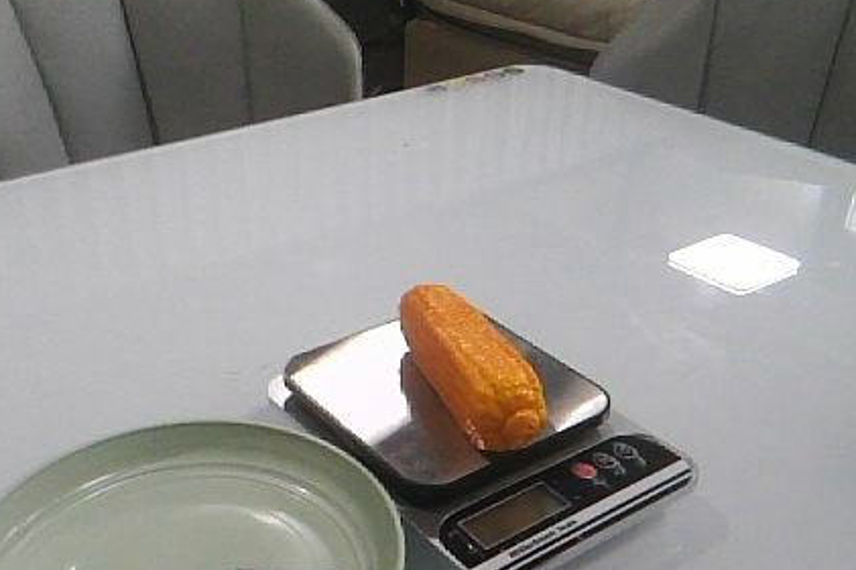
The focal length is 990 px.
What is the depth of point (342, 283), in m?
0.72
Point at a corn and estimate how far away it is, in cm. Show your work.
Location: (478, 373)
Edges: (436, 390), (508, 339)
Size in pixels = √((508 - 436)² + (390 - 339)²) = 88 px
Real size ≈ 4.4 cm
Depth = focal length × real size / size in pixels = 990 × 4.4 / 88 = 49.5 cm
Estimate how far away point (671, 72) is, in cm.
110.8
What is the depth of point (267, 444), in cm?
52.1
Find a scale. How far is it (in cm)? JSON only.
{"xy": [515, 511], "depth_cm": 47.4}
